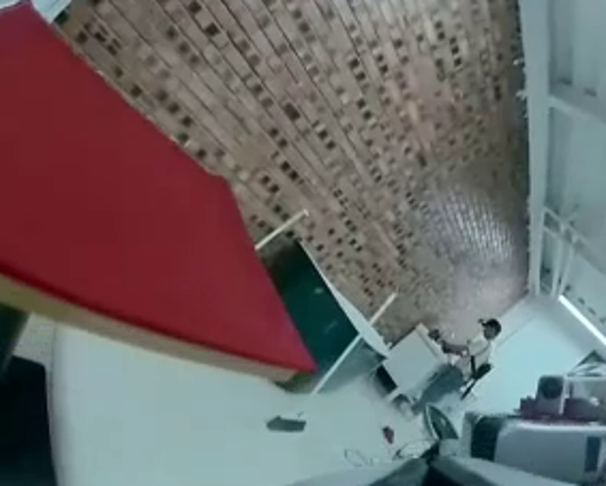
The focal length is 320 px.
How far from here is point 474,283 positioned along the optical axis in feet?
10.669

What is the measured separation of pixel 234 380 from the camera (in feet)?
5.224

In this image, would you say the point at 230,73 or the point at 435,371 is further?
the point at 435,371

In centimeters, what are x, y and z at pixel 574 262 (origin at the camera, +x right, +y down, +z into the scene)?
(337.3, 12.4, 312.6)

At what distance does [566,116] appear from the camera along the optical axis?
6.734ft

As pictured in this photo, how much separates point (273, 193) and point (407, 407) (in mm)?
2807

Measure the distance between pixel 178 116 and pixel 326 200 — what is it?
34.39 inches

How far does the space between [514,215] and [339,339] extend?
2.323 meters

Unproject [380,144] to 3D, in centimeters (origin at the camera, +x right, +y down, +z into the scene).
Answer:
(40.2, -55.9, 178.7)

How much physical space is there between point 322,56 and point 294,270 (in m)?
1.032

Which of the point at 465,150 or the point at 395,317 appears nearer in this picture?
the point at 465,150

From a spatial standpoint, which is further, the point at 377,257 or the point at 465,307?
the point at 465,307

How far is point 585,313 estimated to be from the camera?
11.325 feet

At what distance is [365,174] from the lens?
74.06 inches

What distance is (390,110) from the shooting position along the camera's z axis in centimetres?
167.3

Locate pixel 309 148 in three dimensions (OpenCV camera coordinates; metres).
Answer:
(0.019, -0.470, 1.676)

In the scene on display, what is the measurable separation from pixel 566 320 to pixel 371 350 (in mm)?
4010

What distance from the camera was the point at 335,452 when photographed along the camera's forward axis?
65.33 inches

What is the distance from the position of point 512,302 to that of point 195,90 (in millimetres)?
4871

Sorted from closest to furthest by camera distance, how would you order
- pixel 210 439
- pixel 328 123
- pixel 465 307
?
pixel 210 439, pixel 328 123, pixel 465 307

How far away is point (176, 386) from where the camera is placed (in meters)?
1.275

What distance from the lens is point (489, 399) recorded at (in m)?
3.779

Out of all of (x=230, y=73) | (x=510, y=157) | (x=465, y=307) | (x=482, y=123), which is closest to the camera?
(x=230, y=73)
